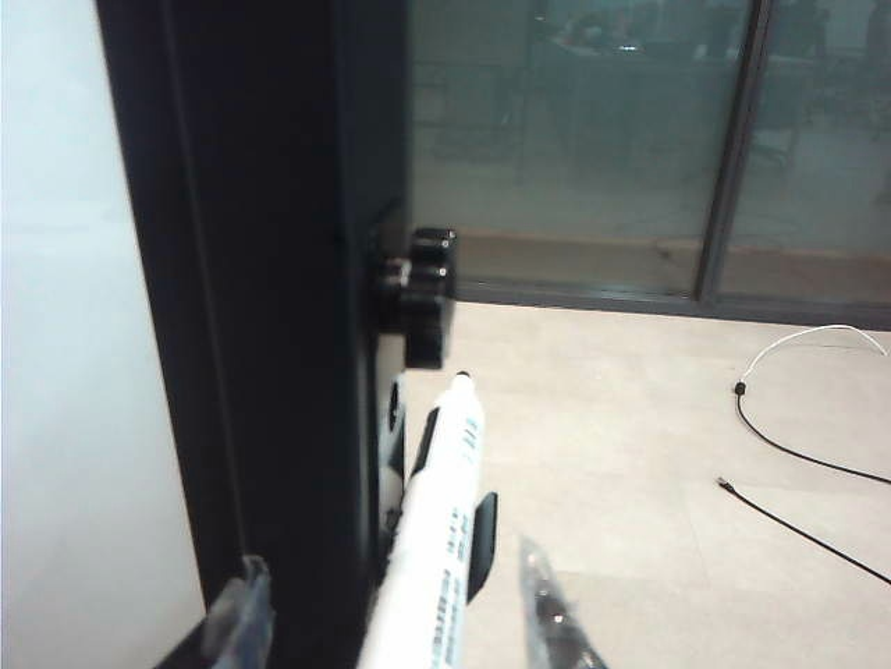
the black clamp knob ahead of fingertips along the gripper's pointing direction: 0.7 inches
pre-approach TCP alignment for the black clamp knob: right 0.1 inches, then up 1.6 inches
